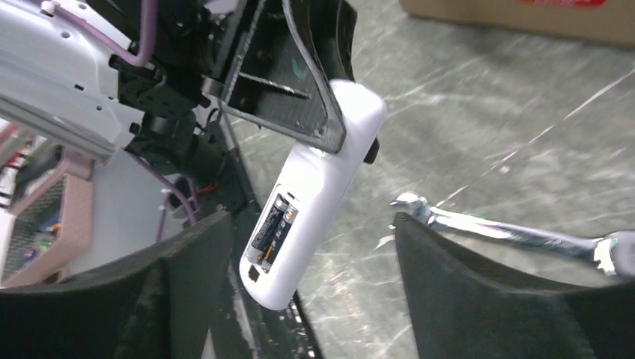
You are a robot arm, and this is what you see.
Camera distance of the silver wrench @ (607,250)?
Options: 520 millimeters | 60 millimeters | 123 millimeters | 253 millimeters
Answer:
253 millimeters
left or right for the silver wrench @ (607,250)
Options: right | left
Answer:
right
